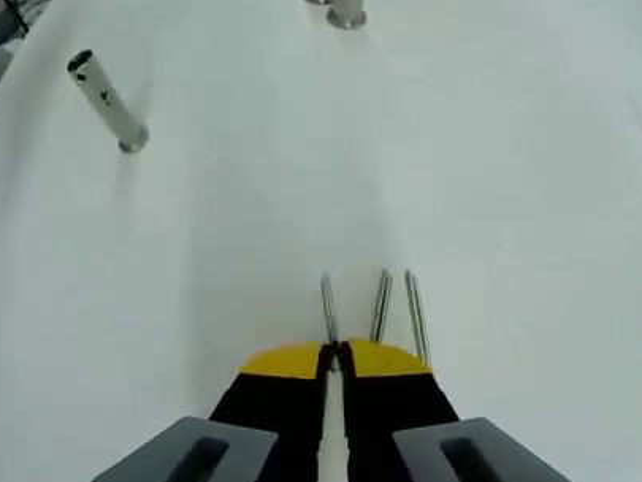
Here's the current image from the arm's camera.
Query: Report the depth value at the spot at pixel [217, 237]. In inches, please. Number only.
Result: 5.6
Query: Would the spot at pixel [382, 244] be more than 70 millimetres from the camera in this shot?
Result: Yes
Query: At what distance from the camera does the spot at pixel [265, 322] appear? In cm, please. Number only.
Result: 13.1
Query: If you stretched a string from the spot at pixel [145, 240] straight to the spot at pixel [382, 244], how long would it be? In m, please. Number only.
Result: 0.107
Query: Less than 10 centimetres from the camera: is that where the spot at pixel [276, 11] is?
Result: No
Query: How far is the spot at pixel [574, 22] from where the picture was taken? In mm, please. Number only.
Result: 205
